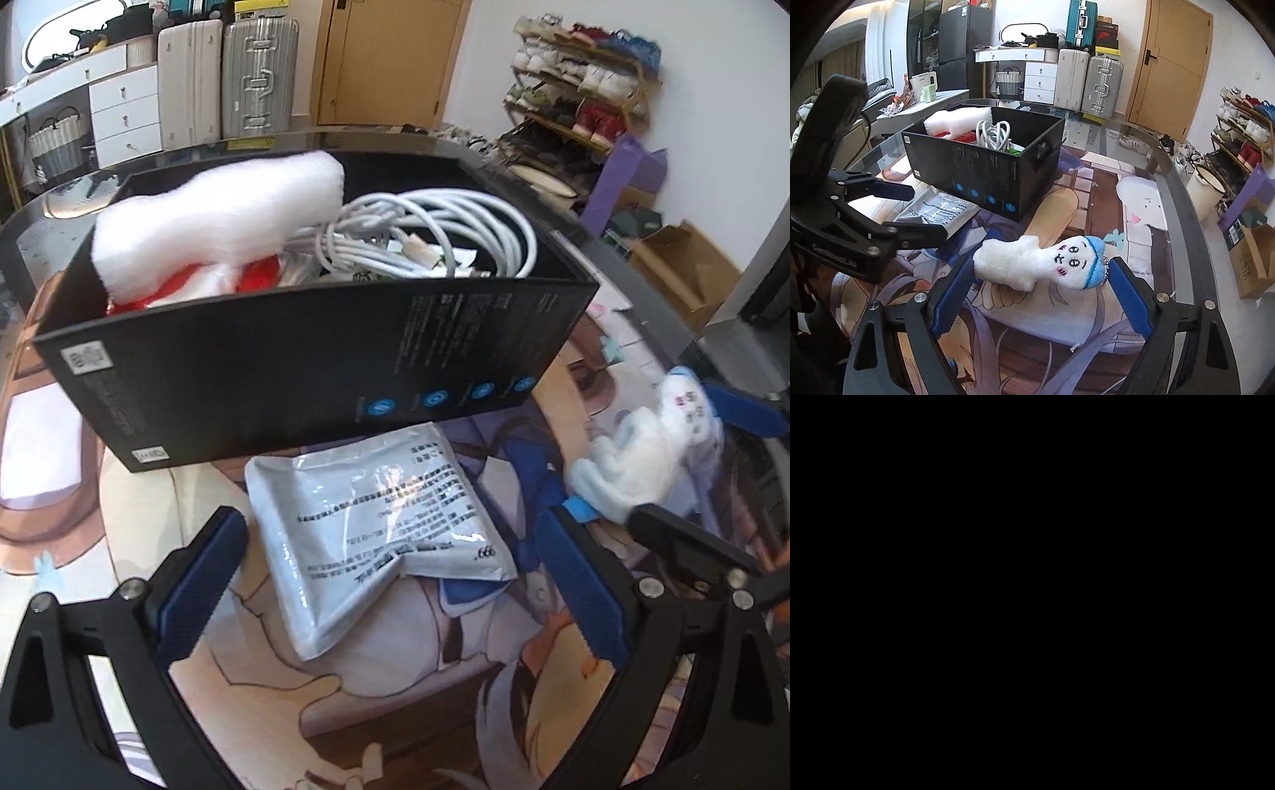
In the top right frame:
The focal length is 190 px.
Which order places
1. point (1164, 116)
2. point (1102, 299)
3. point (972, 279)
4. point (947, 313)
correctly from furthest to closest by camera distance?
1. point (1164, 116)
2. point (1102, 299)
3. point (972, 279)
4. point (947, 313)

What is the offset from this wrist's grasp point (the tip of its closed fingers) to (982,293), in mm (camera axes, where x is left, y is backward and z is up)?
(48, -2, -28)

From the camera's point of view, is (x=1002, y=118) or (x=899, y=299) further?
(x=1002, y=118)

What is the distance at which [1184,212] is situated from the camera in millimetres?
229

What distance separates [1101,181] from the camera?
251 mm

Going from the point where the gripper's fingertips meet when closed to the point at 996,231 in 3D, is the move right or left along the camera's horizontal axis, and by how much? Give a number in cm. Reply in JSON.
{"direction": "left", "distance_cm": 4.5}

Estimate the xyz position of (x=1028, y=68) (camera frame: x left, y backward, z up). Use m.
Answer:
(0.141, -1.548, 1.506)

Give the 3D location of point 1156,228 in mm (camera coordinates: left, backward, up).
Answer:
(-141, -198, -22)

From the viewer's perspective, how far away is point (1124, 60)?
149.7 centimetres

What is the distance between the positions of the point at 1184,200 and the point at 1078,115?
1.315 ft

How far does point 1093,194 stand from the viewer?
22.9 cm

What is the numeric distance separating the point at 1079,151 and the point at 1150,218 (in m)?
0.17

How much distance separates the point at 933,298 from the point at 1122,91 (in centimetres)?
251.8

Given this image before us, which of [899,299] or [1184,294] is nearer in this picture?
[899,299]

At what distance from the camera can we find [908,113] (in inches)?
30.51

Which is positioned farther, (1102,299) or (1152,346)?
(1102,299)

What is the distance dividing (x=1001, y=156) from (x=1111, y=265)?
0.11 m

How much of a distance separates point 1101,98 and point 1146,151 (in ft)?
5.13

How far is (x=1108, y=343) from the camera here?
0.11 m

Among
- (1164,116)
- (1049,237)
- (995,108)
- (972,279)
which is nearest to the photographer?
(972,279)

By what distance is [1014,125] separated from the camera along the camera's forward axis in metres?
0.24

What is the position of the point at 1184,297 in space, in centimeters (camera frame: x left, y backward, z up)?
(-14.7, -13.4, -8.9)

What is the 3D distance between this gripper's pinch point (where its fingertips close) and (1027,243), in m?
0.02

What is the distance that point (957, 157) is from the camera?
15.7cm

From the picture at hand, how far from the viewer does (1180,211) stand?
0.23 metres

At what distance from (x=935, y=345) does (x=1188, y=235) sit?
284 mm

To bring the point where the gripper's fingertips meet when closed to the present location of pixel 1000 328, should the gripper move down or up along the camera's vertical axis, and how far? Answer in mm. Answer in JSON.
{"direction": "down", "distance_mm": 49}
